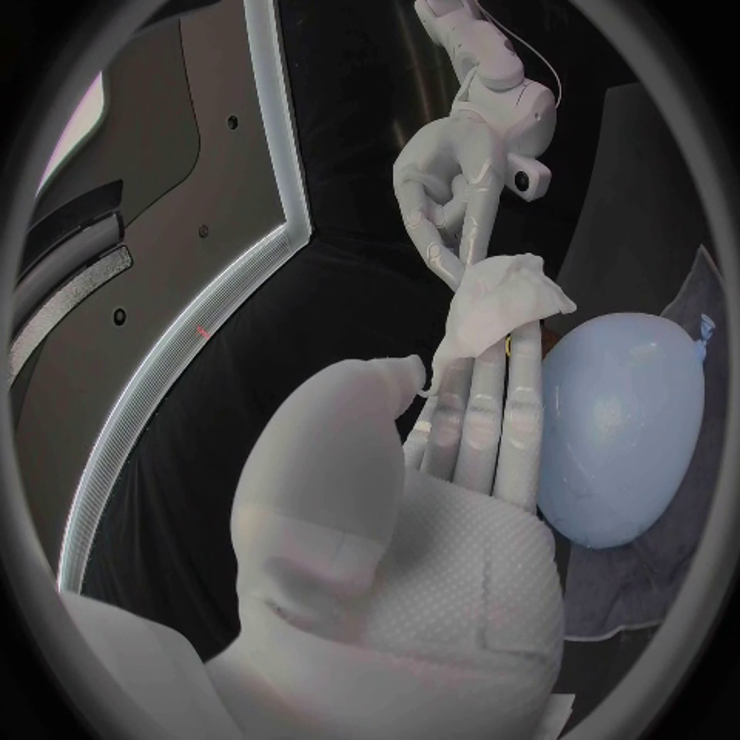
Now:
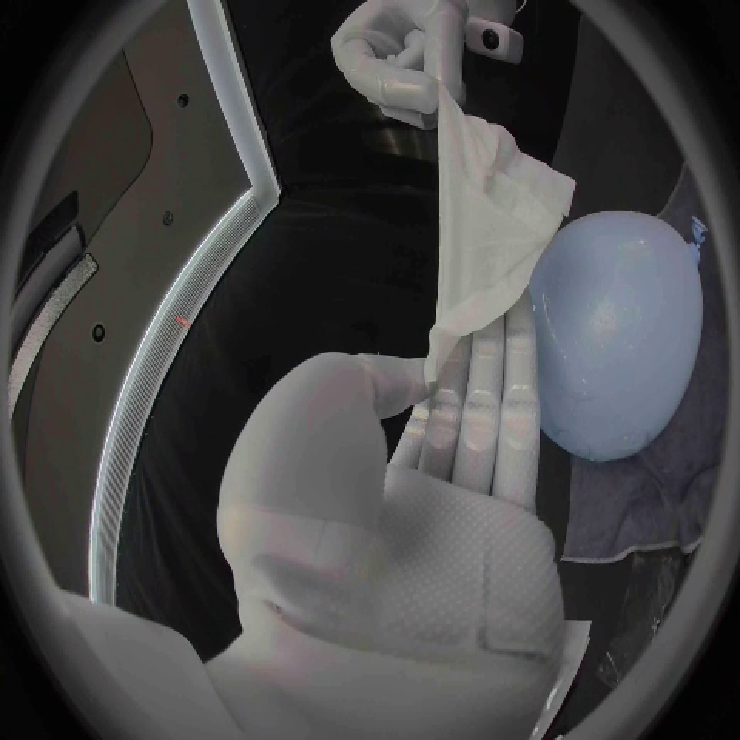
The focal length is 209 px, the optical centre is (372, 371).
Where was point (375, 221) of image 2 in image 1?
[398, 278]
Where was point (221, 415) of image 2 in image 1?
[225, 433]
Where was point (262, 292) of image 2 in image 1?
[283, 325]
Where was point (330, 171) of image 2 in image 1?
[361, 223]
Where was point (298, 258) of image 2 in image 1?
[321, 300]
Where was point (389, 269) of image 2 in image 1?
[407, 327]
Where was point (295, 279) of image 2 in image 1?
[315, 320]
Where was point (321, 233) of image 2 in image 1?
[346, 281]
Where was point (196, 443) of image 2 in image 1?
[196, 452]
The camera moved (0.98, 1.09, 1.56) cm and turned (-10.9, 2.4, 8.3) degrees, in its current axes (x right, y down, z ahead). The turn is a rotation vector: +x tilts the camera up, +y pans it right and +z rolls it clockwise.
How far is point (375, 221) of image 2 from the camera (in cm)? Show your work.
Same point in image 1: (398, 278)
Lens distortion: too large to triangulate
Depth by eye ≈ 105.7 cm
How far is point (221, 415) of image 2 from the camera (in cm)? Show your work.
Same point in image 1: (225, 433)
Lens distortion: too large to triangulate
Depth by eye ≈ 81.2 cm
